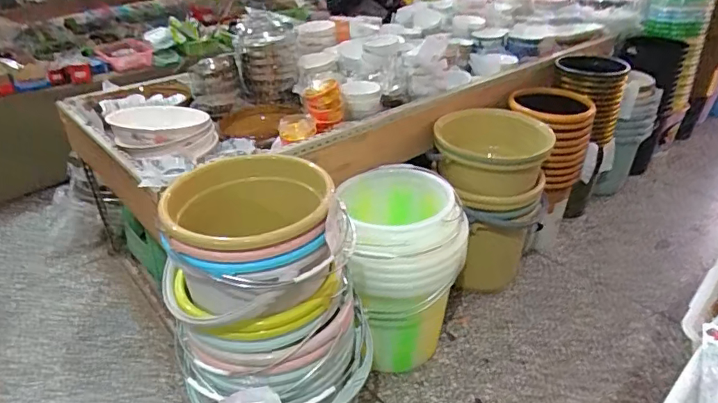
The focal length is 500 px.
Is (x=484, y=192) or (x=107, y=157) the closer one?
(x=107, y=157)

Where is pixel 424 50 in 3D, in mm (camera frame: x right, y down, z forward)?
(222, -516, 1706)

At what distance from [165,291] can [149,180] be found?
26.7cm

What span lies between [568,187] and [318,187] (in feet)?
3.726

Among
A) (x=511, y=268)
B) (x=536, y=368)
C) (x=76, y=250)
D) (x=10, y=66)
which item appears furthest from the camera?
(x=10, y=66)

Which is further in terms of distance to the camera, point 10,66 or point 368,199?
point 10,66

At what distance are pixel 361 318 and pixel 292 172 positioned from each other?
362mm

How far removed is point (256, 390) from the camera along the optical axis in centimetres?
88.7

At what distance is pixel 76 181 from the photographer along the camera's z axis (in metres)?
1.790

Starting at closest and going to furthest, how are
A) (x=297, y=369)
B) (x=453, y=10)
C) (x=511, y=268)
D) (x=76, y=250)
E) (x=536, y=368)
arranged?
1. (x=297, y=369)
2. (x=536, y=368)
3. (x=511, y=268)
4. (x=76, y=250)
5. (x=453, y=10)

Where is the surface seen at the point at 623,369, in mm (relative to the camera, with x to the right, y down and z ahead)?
(734, 469, 1393)

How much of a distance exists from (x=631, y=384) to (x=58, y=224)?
2.004 metres

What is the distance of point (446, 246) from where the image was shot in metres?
1.177

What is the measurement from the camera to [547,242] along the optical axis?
6.387 feet

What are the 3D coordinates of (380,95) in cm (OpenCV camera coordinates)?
(6.5, -32.3, 152.3)

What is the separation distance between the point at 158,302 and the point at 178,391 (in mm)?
372

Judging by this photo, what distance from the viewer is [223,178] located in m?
1.017

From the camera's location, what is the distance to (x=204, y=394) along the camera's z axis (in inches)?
36.27

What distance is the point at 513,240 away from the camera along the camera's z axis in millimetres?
1574

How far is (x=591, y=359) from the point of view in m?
1.438

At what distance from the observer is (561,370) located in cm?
139.2

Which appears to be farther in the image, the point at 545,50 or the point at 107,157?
the point at 545,50

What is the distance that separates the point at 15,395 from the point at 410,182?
3.969ft
